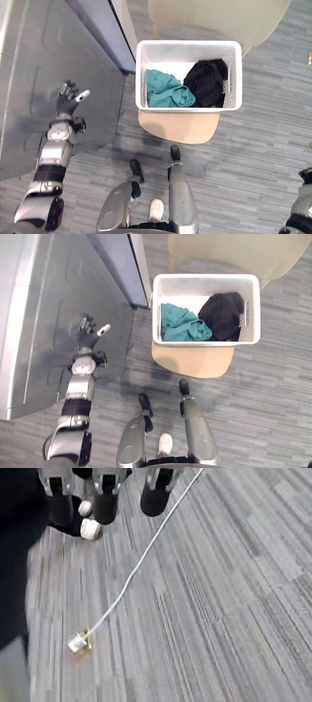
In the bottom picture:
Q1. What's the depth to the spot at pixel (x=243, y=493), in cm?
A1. about 91.4 centimetres

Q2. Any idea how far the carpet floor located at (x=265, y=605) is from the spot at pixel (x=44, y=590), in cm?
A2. about 110.4 centimetres

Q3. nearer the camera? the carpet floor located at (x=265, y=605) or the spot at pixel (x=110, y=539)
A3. the carpet floor located at (x=265, y=605)

